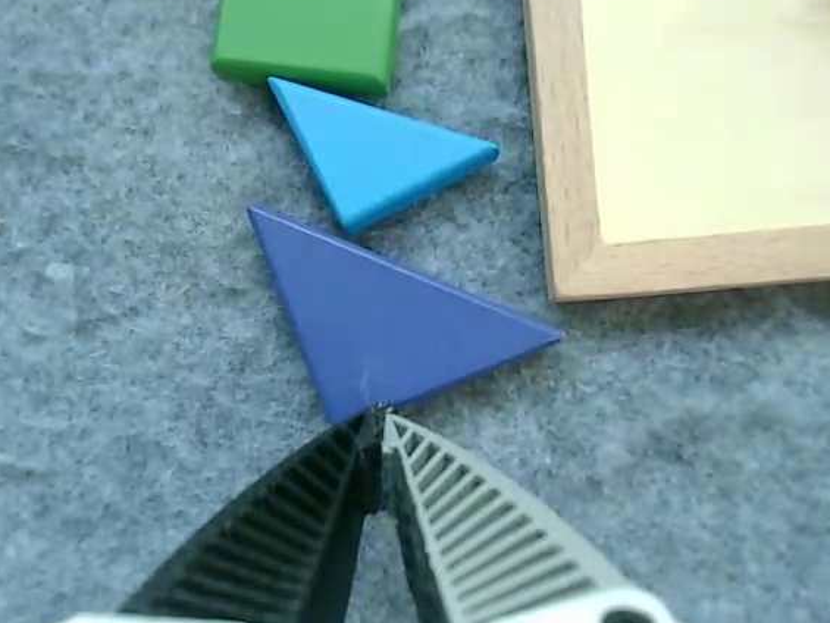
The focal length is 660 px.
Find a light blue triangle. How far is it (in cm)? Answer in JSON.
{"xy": [375, 162], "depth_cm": 12.7}
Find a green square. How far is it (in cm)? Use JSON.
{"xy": [310, 28], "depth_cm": 12.9}
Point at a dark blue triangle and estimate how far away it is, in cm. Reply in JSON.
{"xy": [381, 321], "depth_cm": 12.4}
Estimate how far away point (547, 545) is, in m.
0.088
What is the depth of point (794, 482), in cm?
12.6
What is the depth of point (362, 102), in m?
0.135
